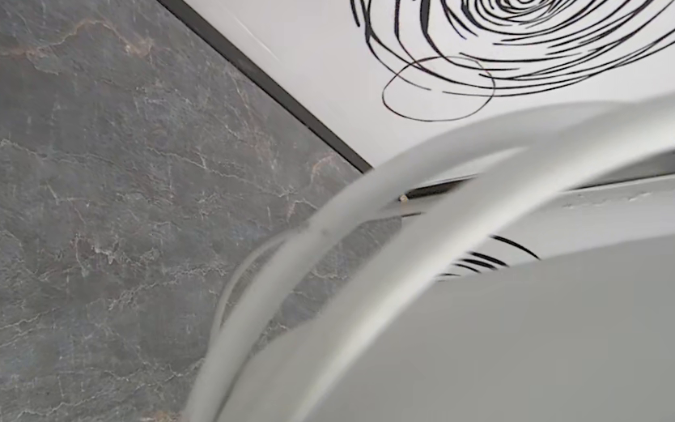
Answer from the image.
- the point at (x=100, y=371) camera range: 35.5 cm
